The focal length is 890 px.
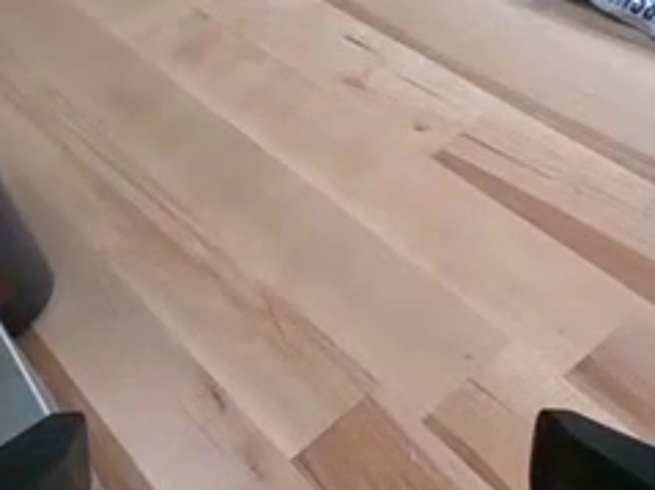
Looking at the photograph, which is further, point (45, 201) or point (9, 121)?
point (9, 121)

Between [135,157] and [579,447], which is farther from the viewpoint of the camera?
[135,157]

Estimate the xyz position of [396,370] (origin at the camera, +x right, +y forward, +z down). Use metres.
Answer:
(0.025, 0.332, 0.047)

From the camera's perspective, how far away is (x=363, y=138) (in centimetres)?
41.1

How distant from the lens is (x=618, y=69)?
403 millimetres

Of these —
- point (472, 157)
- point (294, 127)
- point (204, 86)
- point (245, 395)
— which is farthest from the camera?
point (204, 86)

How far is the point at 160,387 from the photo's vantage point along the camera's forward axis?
34.8cm

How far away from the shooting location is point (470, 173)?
0.384 meters

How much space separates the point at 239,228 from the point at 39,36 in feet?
0.717

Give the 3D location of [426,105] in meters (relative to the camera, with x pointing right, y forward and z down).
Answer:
(0.044, 0.416, -0.063)

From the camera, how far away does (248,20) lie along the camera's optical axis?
487mm

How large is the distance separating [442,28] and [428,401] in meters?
0.204

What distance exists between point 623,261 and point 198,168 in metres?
0.194

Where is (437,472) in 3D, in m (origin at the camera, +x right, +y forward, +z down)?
(0.037, 0.304, 0.078)

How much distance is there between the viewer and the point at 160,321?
0.369 metres

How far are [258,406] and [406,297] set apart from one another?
72 millimetres

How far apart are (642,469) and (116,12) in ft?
1.588

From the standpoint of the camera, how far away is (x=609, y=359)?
1.043 ft

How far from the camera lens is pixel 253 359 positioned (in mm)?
348

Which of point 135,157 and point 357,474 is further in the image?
point 135,157

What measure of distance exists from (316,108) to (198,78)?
0.073 m

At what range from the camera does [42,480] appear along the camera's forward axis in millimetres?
82

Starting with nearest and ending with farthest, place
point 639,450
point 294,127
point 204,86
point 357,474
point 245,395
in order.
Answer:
1. point 639,450
2. point 357,474
3. point 245,395
4. point 294,127
5. point 204,86
